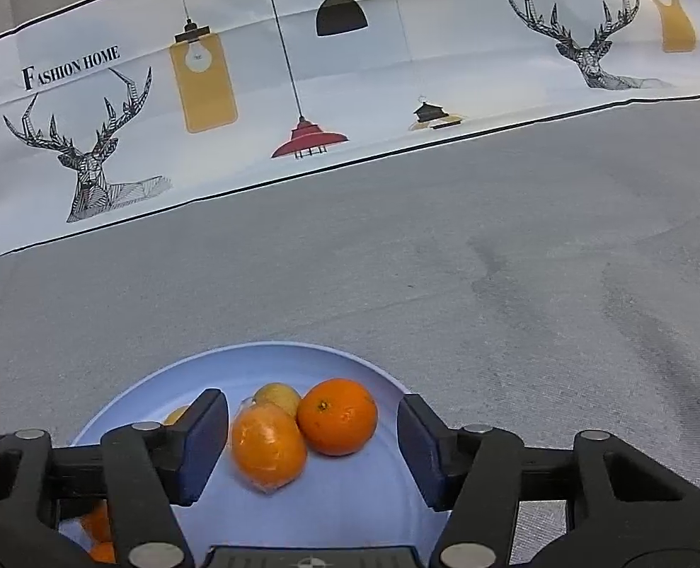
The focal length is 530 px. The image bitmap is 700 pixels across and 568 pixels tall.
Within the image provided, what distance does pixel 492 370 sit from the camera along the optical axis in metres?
0.28

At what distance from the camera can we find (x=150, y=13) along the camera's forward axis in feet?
1.71

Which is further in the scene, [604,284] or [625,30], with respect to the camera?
[625,30]

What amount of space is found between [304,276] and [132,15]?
40.2cm

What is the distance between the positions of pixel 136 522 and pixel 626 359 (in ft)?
0.89

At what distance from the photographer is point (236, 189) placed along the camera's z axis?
50.2 centimetres

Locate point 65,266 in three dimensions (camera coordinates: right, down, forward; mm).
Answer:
(-265, -16, 444)

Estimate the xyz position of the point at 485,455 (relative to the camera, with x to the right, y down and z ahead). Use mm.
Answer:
(25, 31, 90)

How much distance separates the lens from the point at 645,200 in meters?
0.37

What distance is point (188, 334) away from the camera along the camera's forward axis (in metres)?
0.35

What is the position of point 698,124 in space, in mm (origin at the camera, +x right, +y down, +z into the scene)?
(381, -170, 464)

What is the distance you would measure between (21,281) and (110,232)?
103mm

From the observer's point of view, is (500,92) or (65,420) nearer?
(65,420)

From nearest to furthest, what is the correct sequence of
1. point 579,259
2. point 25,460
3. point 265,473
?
point 25,460
point 265,473
point 579,259

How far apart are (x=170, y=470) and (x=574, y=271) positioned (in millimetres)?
301

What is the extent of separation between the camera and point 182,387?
288mm

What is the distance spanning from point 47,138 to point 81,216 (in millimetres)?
127

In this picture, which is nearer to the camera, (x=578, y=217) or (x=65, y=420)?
(x=65, y=420)

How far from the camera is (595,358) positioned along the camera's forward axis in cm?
26.9

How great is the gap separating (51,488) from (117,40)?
0.60m

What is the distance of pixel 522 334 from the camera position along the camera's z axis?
29.5cm

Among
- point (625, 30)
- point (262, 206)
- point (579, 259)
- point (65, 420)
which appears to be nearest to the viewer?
point (65, 420)

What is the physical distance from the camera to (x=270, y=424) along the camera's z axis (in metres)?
0.24
